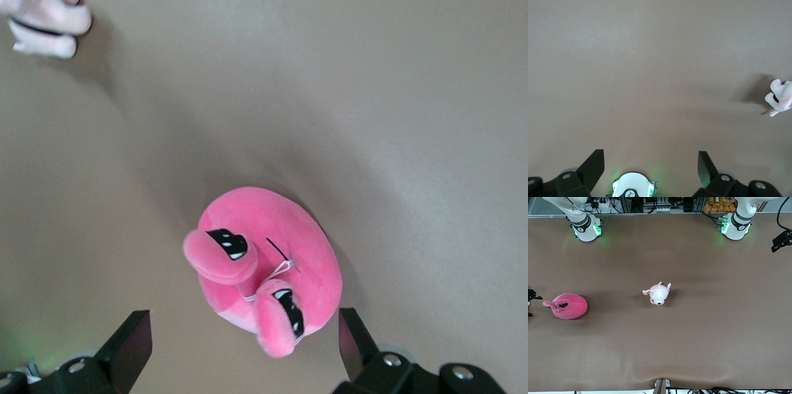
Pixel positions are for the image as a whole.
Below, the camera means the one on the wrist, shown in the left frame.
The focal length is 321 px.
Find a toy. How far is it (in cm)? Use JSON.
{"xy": [269, 259], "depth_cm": 29.7}
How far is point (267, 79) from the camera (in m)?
0.436
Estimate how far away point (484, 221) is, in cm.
35.7
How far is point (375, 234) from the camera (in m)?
0.396
